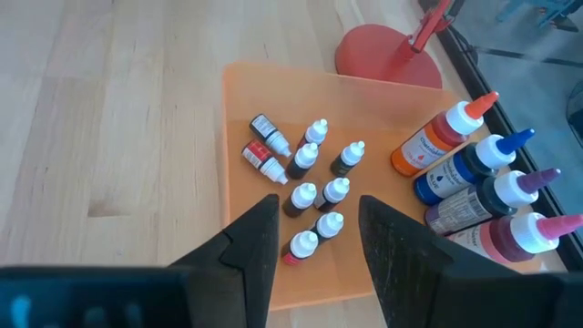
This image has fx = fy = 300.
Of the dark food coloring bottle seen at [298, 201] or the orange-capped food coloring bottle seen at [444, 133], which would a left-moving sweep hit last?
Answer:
the dark food coloring bottle
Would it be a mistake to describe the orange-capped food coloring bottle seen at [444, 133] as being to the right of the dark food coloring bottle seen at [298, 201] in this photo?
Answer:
no
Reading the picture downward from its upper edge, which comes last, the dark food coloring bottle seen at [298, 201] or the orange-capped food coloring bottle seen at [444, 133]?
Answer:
the dark food coloring bottle
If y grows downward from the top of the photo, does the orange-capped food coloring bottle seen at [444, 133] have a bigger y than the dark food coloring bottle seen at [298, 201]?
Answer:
no
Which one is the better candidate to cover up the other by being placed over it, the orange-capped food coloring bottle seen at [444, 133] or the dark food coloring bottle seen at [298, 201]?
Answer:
the orange-capped food coloring bottle
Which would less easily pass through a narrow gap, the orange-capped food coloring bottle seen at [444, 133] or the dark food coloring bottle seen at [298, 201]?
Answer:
the orange-capped food coloring bottle
